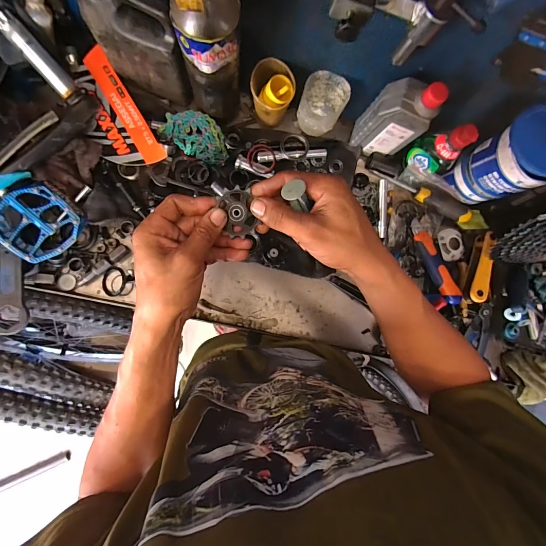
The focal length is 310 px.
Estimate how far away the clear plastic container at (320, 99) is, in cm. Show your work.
Endpoints: (335, 73), (309, 135)
Actual span ≈ 11.4 cm
Span in the image = √((335 - 309)² + (135 - 73)²) = 67 px
Distance from the camera = focal length × actual span / span in the image = 310 × 11.4 / 67 = 52.7 cm
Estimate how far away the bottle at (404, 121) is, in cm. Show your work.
Endpoints: (427, 84), (366, 155)
Actual span ≈ 15.1 cm
Span in the image = √((427 - 366)² + (155 - 84)²) = 94 px
Distance from the camera = focal length × actual span / span in the image = 310 × 15.1 / 94 = 49.8 cm
